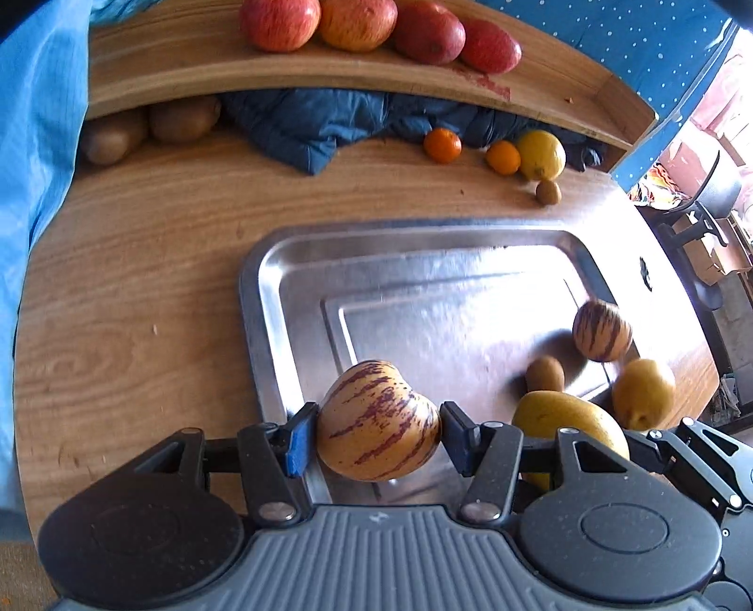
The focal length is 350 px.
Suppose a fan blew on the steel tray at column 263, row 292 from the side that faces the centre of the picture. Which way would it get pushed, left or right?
left
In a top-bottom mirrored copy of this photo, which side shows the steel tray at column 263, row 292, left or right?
left
